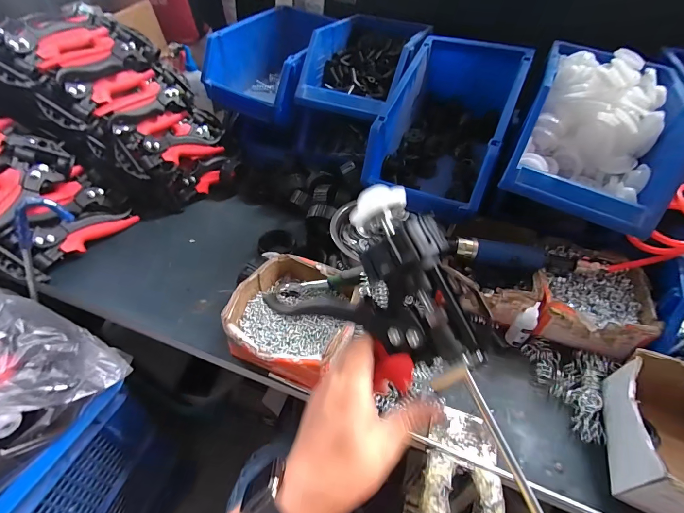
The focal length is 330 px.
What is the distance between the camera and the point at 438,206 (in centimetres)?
54.5

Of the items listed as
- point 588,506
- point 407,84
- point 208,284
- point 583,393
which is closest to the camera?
point 588,506

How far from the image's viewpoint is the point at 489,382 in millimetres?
435

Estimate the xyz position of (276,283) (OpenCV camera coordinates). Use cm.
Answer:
(-9.7, 4.0, 49.5)

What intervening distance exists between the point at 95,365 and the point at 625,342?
696 millimetres

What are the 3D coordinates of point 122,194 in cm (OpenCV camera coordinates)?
(-41.3, -11.7, 62.4)

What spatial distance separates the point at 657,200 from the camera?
428 mm

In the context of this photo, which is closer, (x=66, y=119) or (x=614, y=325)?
(x=614, y=325)

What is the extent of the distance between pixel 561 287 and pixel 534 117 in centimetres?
24.9

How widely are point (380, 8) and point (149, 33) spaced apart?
589 mm

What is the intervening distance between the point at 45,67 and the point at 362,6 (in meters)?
0.711

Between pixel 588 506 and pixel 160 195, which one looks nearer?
pixel 588 506

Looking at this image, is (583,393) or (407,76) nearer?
(583,393)

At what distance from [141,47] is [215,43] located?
0.475ft

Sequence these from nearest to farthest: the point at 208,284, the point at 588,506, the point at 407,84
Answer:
the point at 588,506, the point at 208,284, the point at 407,84

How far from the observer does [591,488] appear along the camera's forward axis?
35.0cm

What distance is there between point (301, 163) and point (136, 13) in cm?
55.7

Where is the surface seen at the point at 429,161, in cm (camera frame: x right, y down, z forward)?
(17.2, -18.6, 64.9)

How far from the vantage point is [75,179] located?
57.1 centimetres

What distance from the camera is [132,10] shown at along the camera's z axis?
793 millimetres

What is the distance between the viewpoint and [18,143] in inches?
20.23

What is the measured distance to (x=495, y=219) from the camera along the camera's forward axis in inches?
21.52

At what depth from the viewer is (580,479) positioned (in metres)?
0.356
